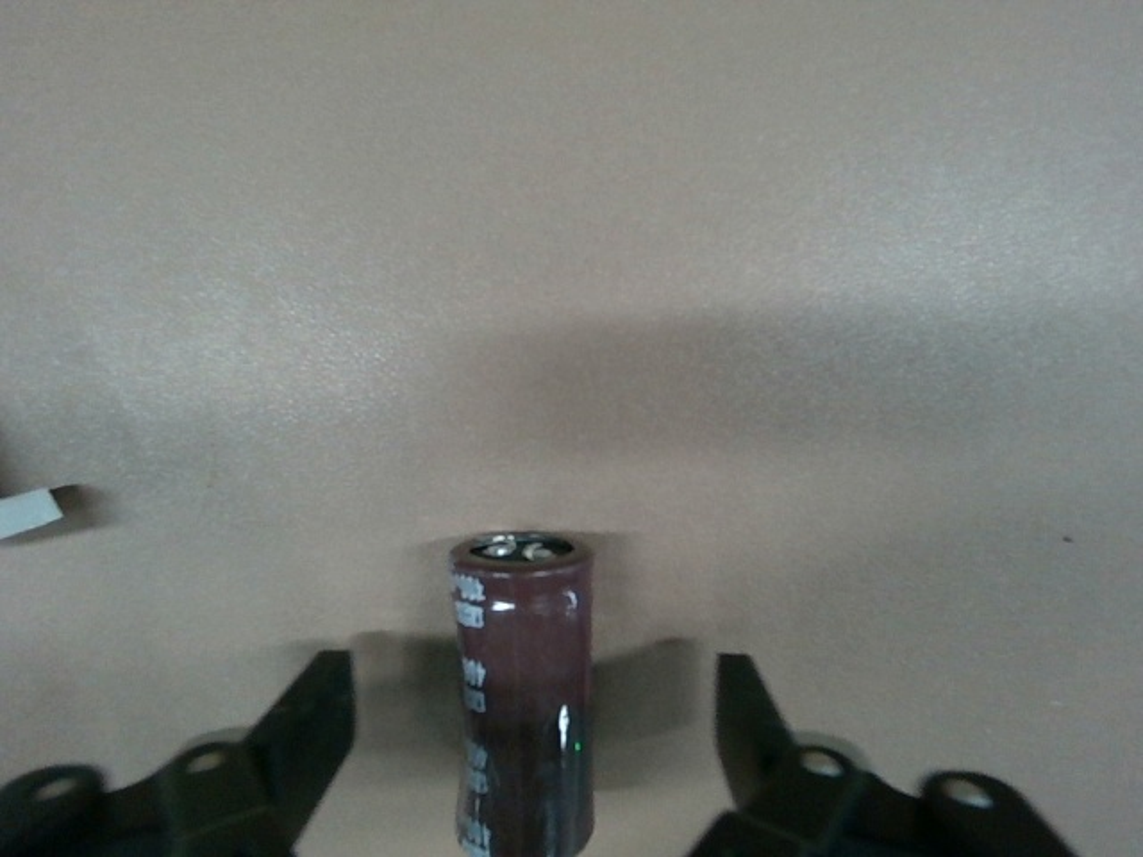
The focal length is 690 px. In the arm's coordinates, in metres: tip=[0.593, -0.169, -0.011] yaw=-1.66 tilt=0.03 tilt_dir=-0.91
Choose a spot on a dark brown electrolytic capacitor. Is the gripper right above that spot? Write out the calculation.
Dark brown electrolytic capacitor: at (520, 688)
Where the gripper would land: (533, 697)
Offset right in the image ≈ -0.001 m
Offset up in the image ≈ 0.017 m
Image right, in the arm's axes = (cos(yaw), sin(yaw)) = (cos(-1.66), sin(-1.66)) = (-0.089, -0.996)
Image up, in the arm's axes = (-sin(yaw), cos(yaw)) = (0.996, -0.089)
Move = offset right × image right + offset up × image up = -0.001 × (-0.089, -0.996) + 0.017 × (0.996, -0.089) = (0.017, -0.001) m
New position = tip + move = (0.593, -0.169) + (0.017, -0.001) = (0.610, -0.170) m
Length of the move = √(0.017² + (-0.001)²) = 0.017 m
Lined up (within 0.02 m)? 0.017 < 0.02, so yes
